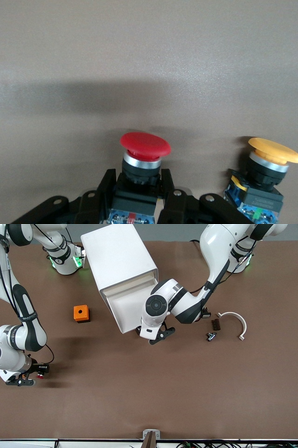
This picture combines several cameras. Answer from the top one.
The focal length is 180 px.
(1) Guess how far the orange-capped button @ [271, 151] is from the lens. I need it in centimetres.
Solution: roughly 14.2 cm
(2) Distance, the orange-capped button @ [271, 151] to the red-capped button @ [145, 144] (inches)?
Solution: roughly 4.0 in
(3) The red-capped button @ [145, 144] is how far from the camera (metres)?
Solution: roughly 0.127 m
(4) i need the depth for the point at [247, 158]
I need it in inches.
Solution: roughly 6.7 in
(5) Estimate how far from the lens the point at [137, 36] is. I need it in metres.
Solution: roughly 0.152 m
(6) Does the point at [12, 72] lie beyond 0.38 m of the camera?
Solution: nope
